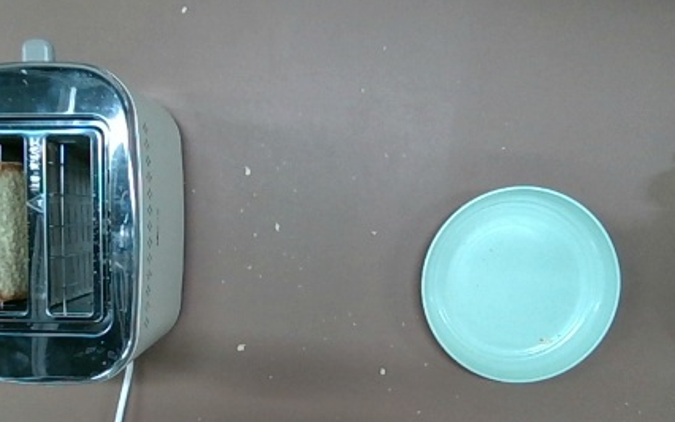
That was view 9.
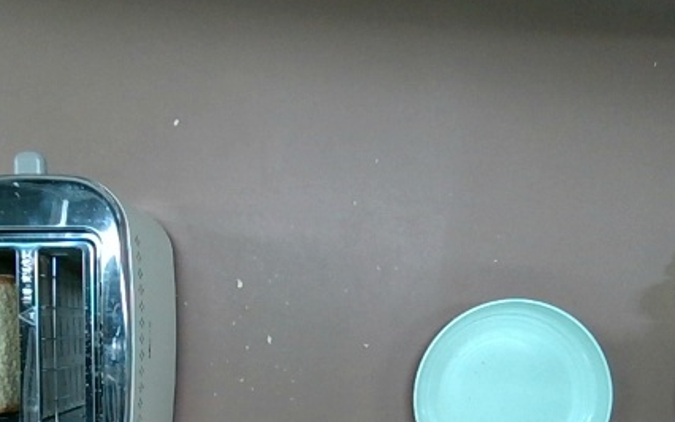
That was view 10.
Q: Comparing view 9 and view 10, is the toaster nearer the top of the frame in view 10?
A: No
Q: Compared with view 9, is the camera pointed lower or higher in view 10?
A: Higher
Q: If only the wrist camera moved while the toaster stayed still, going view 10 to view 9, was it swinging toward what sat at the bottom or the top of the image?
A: The bottom
